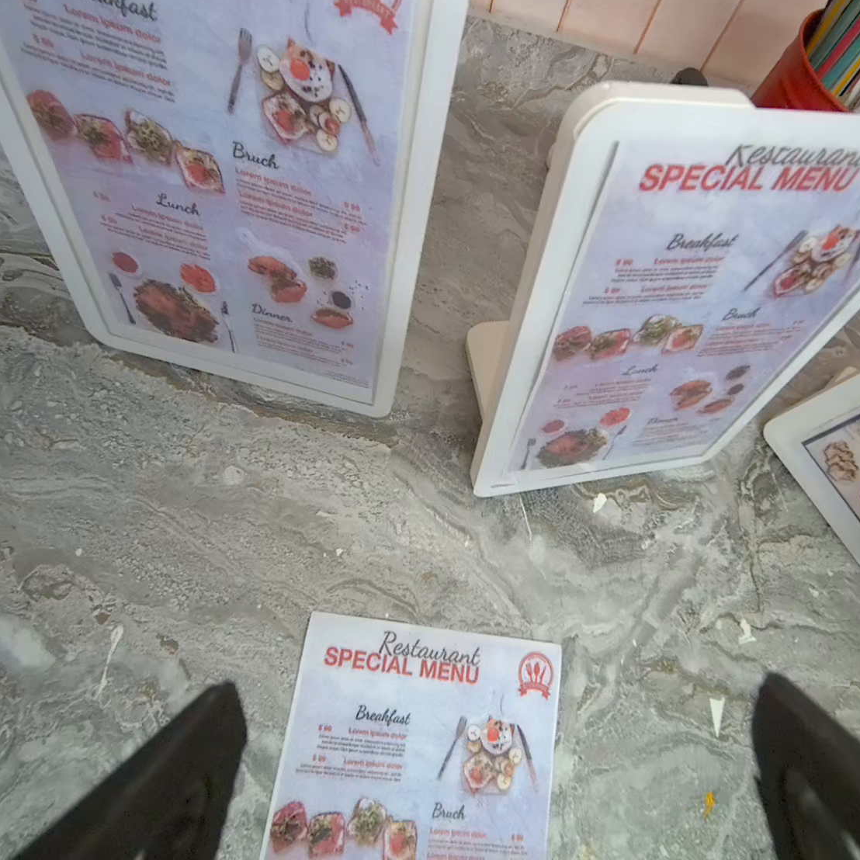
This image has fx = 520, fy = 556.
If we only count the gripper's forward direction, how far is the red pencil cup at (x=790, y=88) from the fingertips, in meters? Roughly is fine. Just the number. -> 0.32
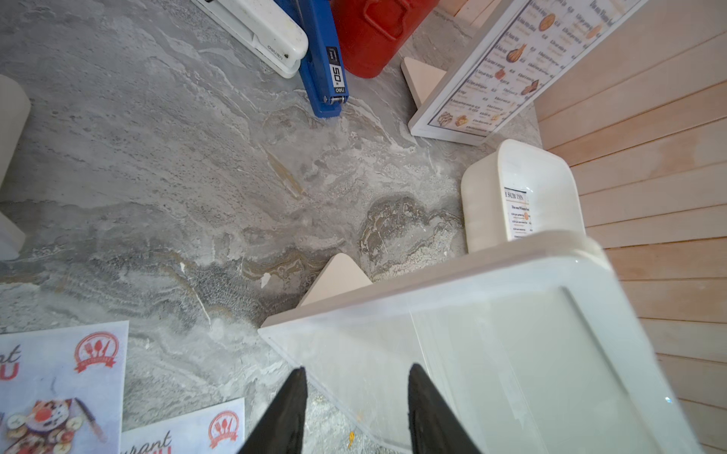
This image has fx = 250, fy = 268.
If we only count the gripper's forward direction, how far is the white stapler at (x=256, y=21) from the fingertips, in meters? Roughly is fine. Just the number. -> 0.21
